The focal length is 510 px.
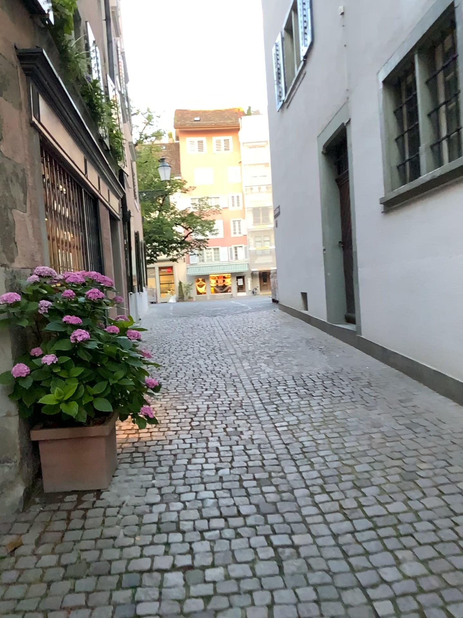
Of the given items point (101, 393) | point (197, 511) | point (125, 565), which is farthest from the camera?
point (101, 393)

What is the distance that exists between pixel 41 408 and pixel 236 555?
142 centimetres

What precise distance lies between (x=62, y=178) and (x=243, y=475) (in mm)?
2808

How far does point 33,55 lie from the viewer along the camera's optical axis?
3314 millimetres

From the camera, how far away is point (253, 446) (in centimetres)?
362

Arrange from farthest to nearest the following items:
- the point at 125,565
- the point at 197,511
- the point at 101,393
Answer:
the point at 101,393, the point at 197,511, the point at 125,565

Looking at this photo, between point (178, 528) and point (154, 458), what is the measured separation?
3.10 feet

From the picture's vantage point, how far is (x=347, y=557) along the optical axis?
2.26m

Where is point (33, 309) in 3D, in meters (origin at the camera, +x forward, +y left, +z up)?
(2.75, 1.05, -0.04)

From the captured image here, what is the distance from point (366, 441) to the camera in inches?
139

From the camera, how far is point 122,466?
3361 mm

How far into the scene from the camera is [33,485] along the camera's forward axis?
2.95 metres

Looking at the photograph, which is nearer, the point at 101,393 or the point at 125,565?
the point at 125,565

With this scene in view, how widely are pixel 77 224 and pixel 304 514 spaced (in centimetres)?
322

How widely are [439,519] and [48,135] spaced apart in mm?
3526

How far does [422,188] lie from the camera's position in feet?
15.0

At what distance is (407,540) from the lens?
2336mm

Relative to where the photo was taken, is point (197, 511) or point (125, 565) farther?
point (197, 511)

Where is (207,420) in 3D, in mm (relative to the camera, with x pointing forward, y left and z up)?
(4262, 192, -979)

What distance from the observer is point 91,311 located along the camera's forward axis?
313 cm

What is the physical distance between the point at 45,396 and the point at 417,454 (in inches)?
89.6

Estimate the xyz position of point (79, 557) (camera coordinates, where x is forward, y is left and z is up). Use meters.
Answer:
(2.34, 0.69, -1.17)
